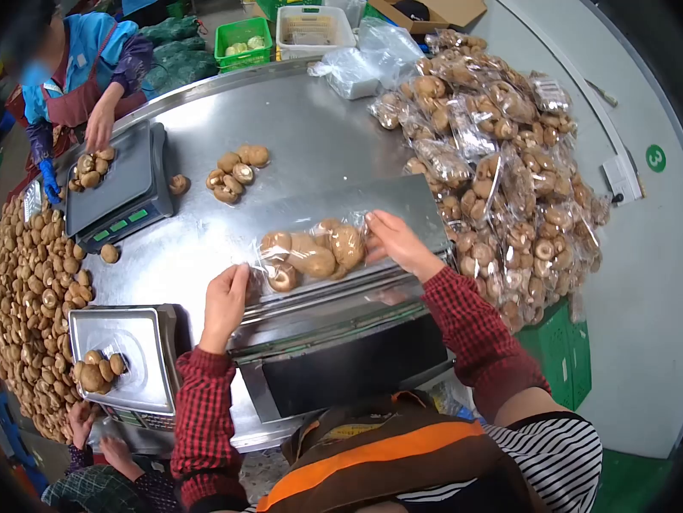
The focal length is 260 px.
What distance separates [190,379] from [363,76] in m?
0.855

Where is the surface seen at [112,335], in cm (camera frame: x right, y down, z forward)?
(-53.5, 18.9, 41.3)

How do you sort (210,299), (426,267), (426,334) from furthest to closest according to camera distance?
(426,334) → (426,267) → (210,299)

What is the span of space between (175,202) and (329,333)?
0.532 metres

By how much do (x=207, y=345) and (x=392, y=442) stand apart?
269 millimetres

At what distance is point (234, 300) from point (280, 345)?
5.55 inches

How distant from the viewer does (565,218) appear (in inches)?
17.26

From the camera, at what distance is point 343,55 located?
69.8 centimetres

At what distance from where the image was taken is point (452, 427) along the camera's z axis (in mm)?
214

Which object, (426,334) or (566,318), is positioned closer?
(426,334)

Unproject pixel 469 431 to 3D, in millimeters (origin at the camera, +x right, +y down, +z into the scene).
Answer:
(130, 179, 200)

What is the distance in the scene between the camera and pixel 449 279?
374 mm

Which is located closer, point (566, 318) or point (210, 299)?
point (210, 299)

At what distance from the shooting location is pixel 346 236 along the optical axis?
0.401 meters

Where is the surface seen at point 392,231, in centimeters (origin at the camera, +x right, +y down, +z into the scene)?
(7.9, -3.8, 40.0)

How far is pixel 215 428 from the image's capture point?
0.285 m

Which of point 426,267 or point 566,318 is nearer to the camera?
point 426,267

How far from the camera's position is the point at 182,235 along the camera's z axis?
0.594m

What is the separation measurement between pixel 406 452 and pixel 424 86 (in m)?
0.763

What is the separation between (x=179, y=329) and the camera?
1.743ft

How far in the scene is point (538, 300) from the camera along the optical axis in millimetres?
576

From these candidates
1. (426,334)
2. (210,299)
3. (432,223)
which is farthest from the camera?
(426,334)

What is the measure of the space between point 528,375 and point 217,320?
16.98 inches
